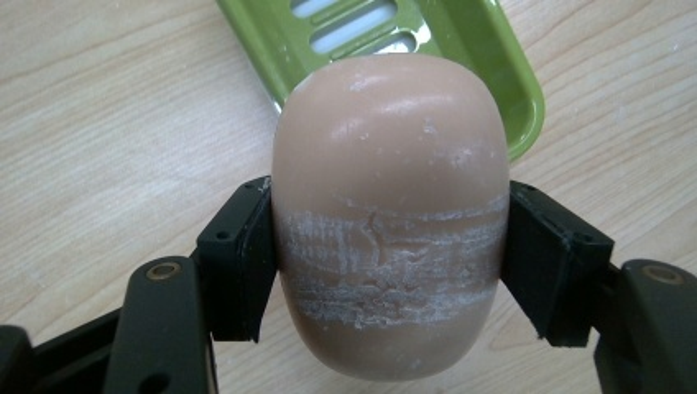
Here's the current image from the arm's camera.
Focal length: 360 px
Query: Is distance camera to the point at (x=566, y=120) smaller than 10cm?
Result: No.
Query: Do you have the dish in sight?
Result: Yes.
